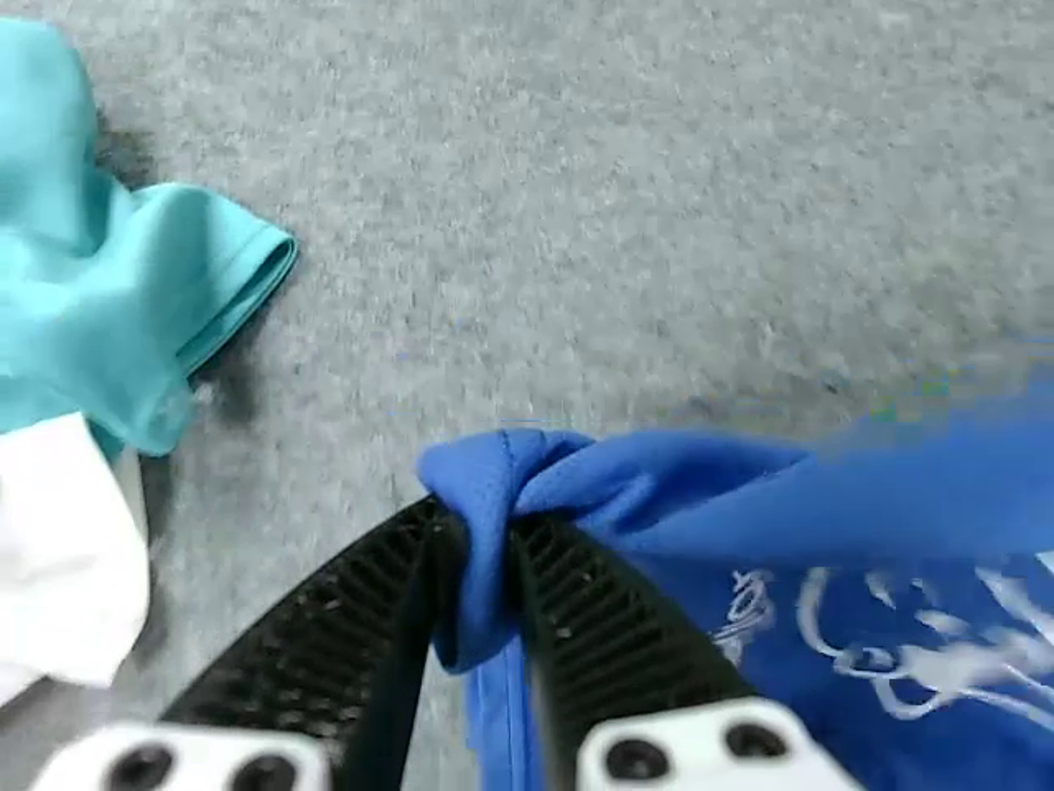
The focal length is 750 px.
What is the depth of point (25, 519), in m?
0.248
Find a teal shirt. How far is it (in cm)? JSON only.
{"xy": [116, 280], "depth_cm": 24.0}
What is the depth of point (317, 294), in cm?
30.0
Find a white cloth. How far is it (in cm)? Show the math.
Location: (58, 562)
Opposite edges: (74, 416), (74, 681)
Apparent size = 681 − 416 = 265 px
True size ≈ 8.7 cm
Distance = focal length × true size ÷ apparent size = 750 × 8.7 ÷ 265 = 24.6 cm
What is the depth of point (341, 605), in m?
0.100
